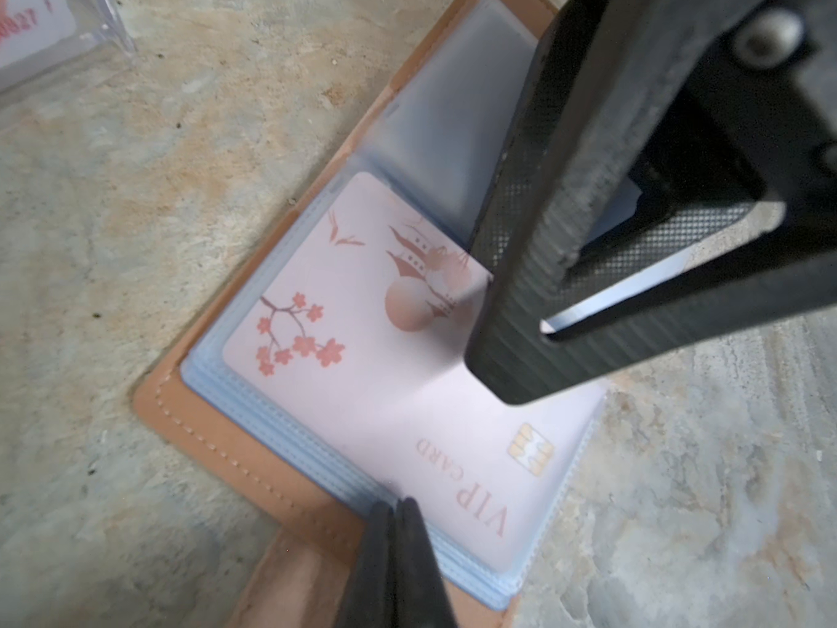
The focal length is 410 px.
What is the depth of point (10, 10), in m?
0.089
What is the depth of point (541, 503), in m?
0.110
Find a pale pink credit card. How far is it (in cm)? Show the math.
Location: (349, 340)
Endpoints: (289, 262), (565, 475)
Span in the image = √((565 − 289)² + (475 − 262)²) = 349 px
Actual span ≈ 9.3 cm
Depth = focal length × actual span / span in the image = 410 × 9.3 / 349 = 10.9 cm
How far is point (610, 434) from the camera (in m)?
0.132
